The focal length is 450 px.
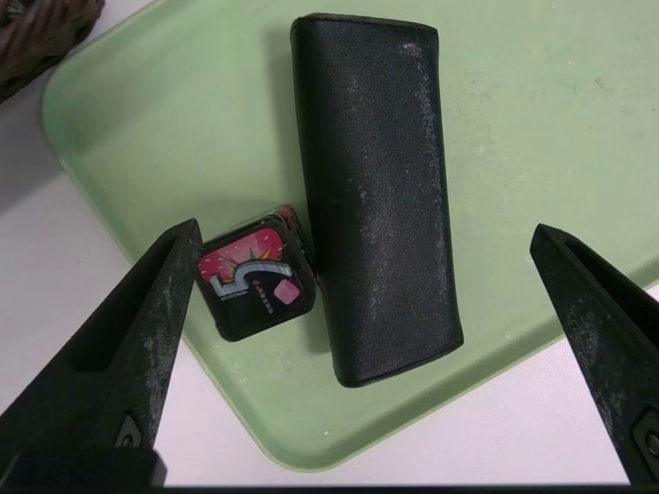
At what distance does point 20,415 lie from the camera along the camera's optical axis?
0.065 meters

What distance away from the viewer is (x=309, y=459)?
0.275m

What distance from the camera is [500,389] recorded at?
273 mm

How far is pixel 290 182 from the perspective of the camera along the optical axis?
0.816ft

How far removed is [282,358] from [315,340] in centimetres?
2.2

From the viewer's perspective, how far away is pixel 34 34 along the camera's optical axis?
145mm

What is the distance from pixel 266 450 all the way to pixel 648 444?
0.234m

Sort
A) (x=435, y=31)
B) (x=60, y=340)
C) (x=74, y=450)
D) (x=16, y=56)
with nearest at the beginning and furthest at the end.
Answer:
(x=74, y=450)
(x=16, y=56)
(x=435, y=31)
(x=60, y=340)

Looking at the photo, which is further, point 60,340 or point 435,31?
point 60,340

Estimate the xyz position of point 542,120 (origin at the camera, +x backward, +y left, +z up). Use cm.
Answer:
(-24.7, -11.9, 7.1)

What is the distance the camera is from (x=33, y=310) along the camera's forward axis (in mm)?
258

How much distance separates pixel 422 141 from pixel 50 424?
18.8 centimetres

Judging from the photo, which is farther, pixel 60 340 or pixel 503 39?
pixel 60 340

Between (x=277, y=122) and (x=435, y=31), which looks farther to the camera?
(x=277, y=122)

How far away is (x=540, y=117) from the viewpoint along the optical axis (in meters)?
0.246

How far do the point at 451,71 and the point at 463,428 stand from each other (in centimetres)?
21.4

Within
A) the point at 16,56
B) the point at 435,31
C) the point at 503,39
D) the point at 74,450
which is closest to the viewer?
the point at 74,450

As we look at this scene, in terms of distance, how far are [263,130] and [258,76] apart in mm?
28

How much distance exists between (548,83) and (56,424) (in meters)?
0.268

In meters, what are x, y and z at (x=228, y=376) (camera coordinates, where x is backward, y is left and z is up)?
(-0.265, 0.060, -0.077)

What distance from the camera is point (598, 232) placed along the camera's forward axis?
257 millimetres

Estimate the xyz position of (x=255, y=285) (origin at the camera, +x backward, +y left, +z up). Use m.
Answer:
(-0.174, 0.029, -0.015)

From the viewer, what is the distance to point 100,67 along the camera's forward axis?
0.233 metres
